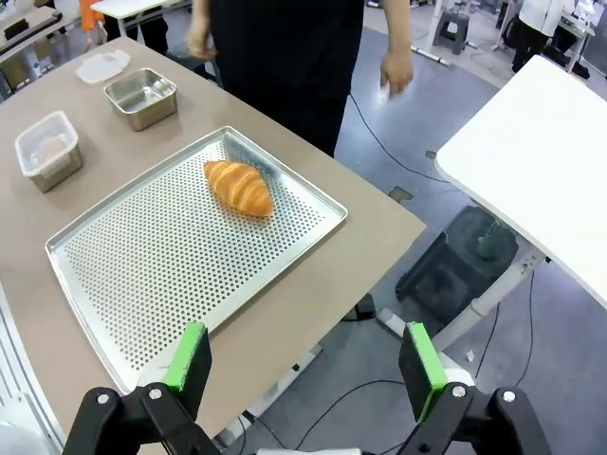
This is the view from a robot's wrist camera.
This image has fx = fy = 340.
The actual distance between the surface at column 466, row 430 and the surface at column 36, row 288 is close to 22.8 in.
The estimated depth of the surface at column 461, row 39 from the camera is 109.2 in.
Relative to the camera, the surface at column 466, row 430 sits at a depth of 3.3 in.
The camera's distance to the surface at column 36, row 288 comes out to 16.5 in.
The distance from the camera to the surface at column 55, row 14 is 46.5 in.
